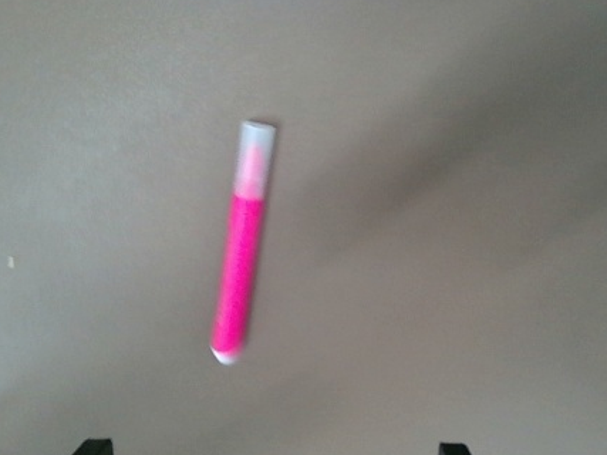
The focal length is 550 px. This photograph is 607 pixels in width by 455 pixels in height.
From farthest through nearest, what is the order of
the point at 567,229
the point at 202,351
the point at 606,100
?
the point at 202,351, the point at 567,229, the point at 606,100

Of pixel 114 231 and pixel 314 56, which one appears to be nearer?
pixel 314 56

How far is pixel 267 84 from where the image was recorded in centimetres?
27.2

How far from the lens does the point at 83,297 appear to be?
1.045 ft

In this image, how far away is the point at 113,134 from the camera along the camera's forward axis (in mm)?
286

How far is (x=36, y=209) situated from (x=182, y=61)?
0.116 metres

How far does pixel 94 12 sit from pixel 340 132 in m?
0.130

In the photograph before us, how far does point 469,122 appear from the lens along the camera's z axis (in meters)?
0.271

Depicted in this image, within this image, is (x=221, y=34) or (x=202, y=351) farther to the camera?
(x=202, y=351)

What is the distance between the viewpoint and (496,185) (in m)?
0.280

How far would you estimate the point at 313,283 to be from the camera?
12.02 inches

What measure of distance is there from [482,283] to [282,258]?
111 millimetres

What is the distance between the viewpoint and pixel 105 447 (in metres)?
0.145

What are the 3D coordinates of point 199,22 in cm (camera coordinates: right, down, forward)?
(-4.9, -9.6, 26.5)

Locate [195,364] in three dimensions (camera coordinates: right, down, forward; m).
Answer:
(-0.065, 0.083, 0.328)

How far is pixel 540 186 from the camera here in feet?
0.913

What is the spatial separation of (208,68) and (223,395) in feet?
0.626
